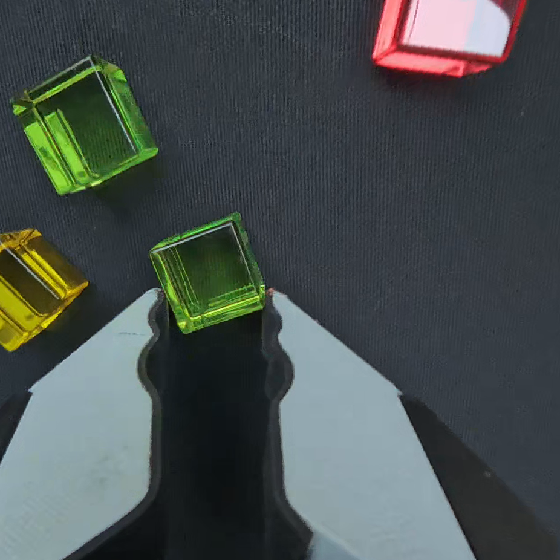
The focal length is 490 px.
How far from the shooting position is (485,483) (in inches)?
3.07

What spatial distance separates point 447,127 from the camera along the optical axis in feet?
0.484

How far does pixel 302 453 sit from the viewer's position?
0.260 feet

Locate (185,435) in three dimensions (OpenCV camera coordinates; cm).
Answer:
(-3.4, 5.6, 16.3)

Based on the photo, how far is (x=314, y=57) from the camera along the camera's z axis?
0.140 m

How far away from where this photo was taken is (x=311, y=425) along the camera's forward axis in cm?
8.6

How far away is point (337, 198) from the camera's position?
0.489 feet

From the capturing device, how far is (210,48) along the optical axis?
136mm

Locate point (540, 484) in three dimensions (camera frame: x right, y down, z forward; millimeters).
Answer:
(91, 74, 179)

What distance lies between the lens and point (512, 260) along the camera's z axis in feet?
0.522

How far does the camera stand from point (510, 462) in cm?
17.5
